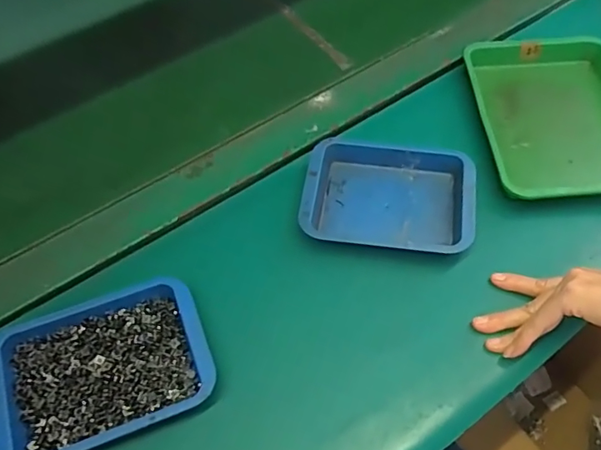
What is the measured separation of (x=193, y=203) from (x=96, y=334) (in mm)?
156

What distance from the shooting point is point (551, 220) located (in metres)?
0.48

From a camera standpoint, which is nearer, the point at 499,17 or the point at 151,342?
the point at 151,342

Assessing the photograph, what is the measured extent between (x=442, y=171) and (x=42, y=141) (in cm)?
40.4

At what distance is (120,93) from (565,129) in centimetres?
48.8

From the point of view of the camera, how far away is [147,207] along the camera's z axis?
503 mm

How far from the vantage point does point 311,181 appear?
48.2cm

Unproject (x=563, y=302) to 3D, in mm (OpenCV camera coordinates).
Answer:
(196, 58, 348)

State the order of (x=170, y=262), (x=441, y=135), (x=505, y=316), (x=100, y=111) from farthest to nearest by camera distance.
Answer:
1. (x=100, y=111)
2. (x=441, y=135)
3. (x=170, y=262)
4. (x=505, y=316)

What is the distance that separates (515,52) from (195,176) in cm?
37.9

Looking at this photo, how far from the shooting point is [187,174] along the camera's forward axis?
1.693 feet

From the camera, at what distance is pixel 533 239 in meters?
0.47

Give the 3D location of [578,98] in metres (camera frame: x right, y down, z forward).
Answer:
(0.306, -0.135, 0.543)

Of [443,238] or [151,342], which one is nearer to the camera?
[151,342]

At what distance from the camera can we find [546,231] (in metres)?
0.47

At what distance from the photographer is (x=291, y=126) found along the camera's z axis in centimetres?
54.6

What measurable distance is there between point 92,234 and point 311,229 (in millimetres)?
202

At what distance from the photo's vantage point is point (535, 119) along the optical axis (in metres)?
0.54

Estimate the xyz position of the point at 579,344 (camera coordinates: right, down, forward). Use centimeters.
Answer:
(64.5, 27.6, 105.9)

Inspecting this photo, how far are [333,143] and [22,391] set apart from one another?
0.34 m

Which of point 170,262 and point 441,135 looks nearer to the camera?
point 170,262

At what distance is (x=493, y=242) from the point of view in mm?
460

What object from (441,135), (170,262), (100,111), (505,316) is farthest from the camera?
(100,111)
